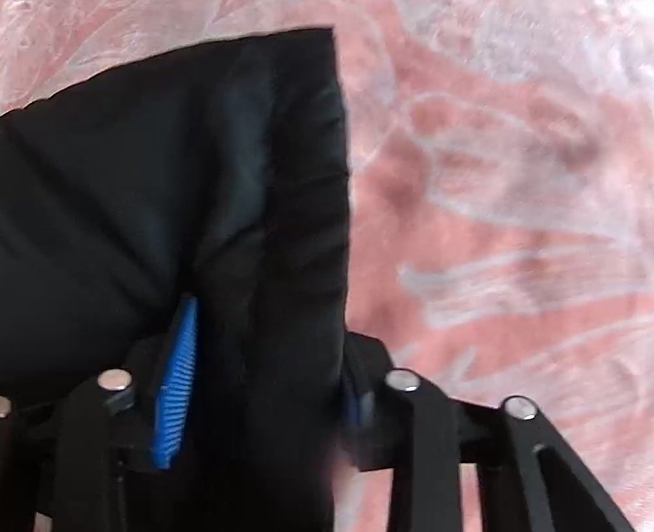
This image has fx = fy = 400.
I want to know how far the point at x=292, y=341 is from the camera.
11 cm
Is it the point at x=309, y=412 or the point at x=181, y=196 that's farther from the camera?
the point at x=181, y=196
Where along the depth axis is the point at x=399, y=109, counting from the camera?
16 cm
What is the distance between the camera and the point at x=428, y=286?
14 cm
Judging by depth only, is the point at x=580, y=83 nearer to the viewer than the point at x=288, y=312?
nope
